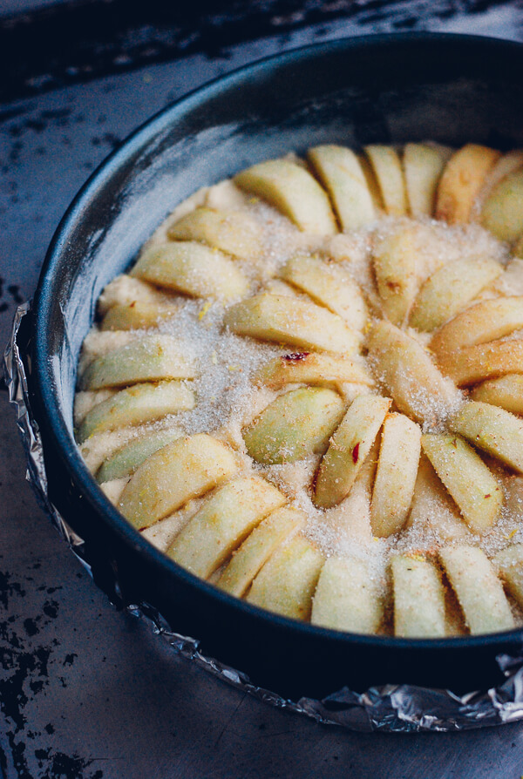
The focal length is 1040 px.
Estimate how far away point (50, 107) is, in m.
0.567
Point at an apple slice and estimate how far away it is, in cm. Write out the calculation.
Position in the image: (291, 324)
Opposite edges: (227, 310), (359, 338)
Apparent size = sqrt((359 - 227)**2 + (338 - 310)**2) = 135 px
Physical size ~ 5.6 cm
Depth = focal length * physical size / apparent size = 1040 * 5.6 / 135 = 43.1 cm
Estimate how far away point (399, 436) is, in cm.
40.2
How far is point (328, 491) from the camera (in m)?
0.399
